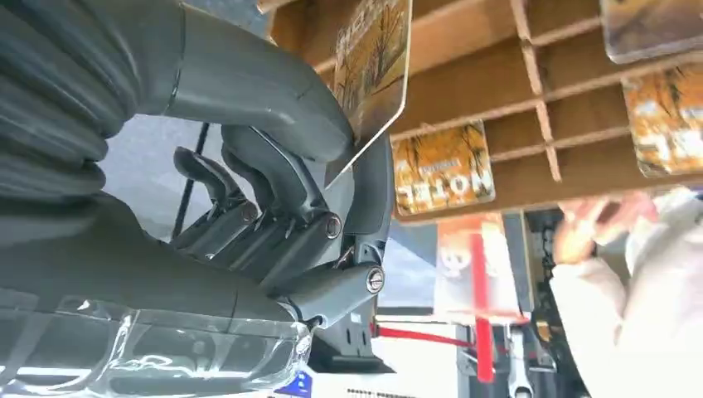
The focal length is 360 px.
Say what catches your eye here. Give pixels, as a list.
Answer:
- card (374, 75)

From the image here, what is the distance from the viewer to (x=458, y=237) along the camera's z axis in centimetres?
36.6

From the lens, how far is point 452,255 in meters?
0.364

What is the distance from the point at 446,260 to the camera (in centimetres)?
36.6
